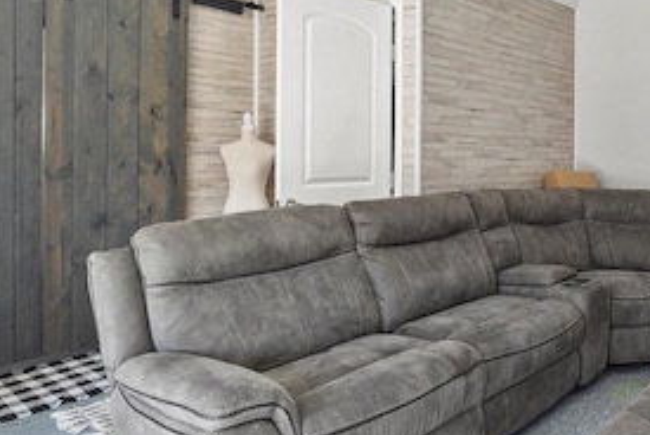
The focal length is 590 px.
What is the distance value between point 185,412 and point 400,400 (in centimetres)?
58

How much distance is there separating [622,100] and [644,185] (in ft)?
2.21

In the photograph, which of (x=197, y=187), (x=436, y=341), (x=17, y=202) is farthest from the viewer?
(x=197, y=187)

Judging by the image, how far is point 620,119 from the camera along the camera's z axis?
13.4 feet

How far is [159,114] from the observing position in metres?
4.08

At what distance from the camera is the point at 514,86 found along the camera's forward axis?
3.96 metres

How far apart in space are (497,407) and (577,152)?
284 centimetres

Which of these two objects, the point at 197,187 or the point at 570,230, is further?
the point at 197,187

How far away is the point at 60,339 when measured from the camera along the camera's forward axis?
12.9 ft

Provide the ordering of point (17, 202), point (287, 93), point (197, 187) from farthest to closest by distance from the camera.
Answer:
point (197, 187) > point (17, 202) > point (287, 93)

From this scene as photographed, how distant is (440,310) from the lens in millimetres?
2783

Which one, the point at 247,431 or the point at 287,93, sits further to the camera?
the point at 287,93

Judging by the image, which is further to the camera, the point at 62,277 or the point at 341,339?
the point at 62,277

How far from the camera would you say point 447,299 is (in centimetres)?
281

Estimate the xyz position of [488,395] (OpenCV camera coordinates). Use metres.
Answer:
(0.62, 0.66, 2.19)

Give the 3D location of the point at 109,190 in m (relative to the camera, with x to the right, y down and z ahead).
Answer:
(-1.17, -0.19, 3.96)

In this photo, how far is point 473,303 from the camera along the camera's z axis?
9.36 feet

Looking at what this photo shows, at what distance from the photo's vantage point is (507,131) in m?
3.95

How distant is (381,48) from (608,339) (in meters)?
2.09

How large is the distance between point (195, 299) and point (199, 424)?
632 mm

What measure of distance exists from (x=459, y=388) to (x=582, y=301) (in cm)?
106

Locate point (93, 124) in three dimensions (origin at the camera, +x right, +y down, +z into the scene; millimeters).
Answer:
(-1242, -563, 3865)

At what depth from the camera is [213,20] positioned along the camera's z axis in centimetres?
434
